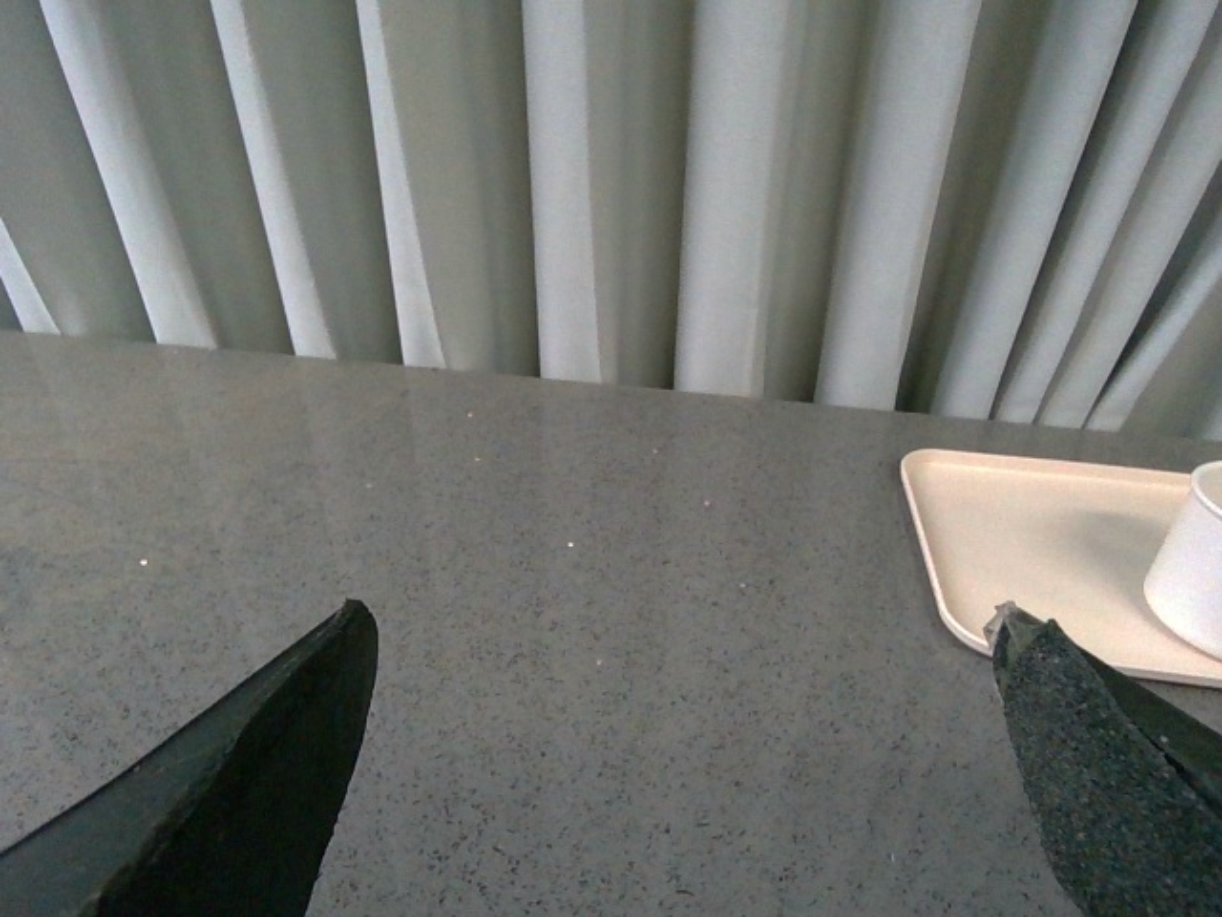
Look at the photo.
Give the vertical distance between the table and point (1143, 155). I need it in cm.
22.7
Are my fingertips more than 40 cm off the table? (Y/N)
N.
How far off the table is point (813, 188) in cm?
18.3
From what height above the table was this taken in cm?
30.8
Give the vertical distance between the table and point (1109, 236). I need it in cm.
16.8
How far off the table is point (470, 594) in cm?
0.0
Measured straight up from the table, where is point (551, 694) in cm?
0.0
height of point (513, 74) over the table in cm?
25.9
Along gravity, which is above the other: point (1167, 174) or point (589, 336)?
point (1167, 174)
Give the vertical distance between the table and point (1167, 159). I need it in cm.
22.3
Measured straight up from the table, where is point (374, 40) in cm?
28.3
